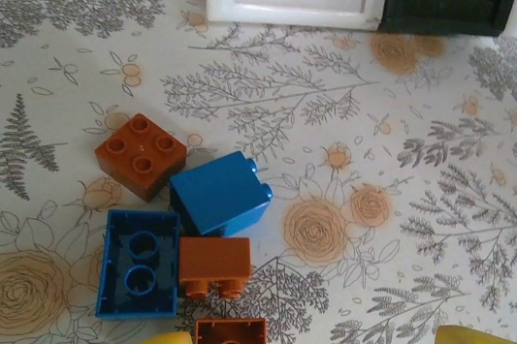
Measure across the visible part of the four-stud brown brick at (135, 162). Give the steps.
True size ≈ 3.5 cm
Endpoints: (117, 181), (165, 132)
Size in the image = √((165 − 117)² + (181 − 132)²) = 69 px
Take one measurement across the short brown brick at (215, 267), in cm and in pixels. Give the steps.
True size ≈ 3.1 cm
Endpoints: (179, 267), (251, 267)
Size in the image = 251 − 179 = 72 px
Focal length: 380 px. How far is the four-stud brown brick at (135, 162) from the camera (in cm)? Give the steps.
Depth = focal length × true size ÷ size in the image = 380 × 3.5 ÷ 69 = 19.3 cm
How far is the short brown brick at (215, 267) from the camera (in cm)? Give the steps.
Depth = focal length × true size ÷ size in the image = 380 × 3.1 ÷ 72 = 16.4 cm
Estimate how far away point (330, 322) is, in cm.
20.7
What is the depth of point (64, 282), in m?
0.175
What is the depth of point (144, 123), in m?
0.194
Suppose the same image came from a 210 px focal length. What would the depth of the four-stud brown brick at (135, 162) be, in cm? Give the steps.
Depth = focal length × true size ÷ size in the image = 210 × 3.5 ÷ 69 = 10.7 cm
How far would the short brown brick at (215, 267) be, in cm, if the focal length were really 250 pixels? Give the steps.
Depth = focal length × true size ÷ size in the image = 250 × 3.1 ÷ 72 = 10.8 cm
